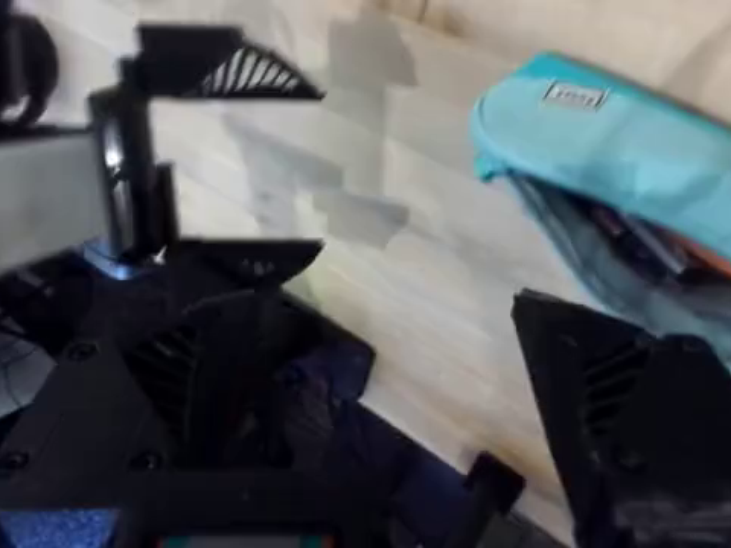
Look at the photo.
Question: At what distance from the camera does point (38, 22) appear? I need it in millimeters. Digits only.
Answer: 663

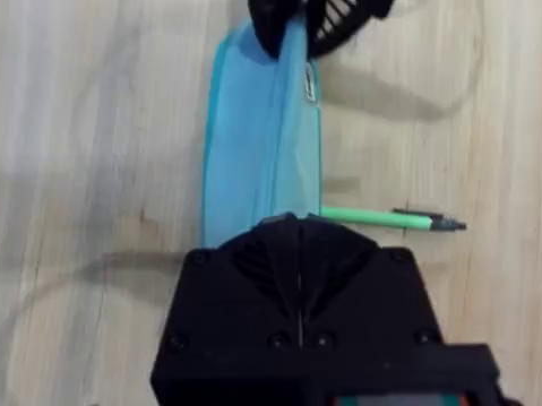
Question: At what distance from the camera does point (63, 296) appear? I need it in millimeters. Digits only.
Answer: 296

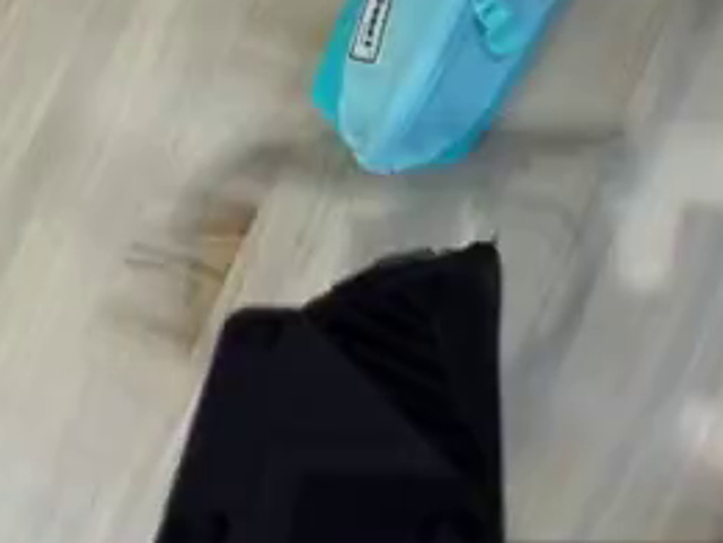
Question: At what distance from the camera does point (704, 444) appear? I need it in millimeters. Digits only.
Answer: 467

